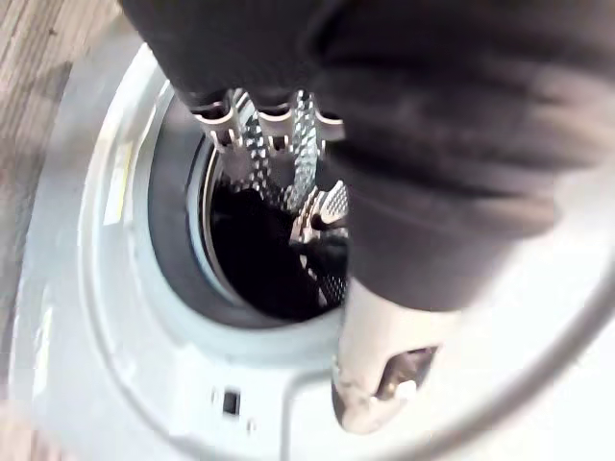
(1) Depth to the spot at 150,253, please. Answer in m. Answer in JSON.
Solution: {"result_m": 0.262}
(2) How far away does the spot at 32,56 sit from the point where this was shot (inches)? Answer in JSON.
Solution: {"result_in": 15.9}
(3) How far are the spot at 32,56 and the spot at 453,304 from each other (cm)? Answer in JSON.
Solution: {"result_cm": 61.3}
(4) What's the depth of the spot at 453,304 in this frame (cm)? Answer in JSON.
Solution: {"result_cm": 7.7}
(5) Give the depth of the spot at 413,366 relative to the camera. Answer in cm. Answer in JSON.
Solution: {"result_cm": 9.4}
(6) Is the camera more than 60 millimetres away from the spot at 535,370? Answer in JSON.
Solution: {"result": true}
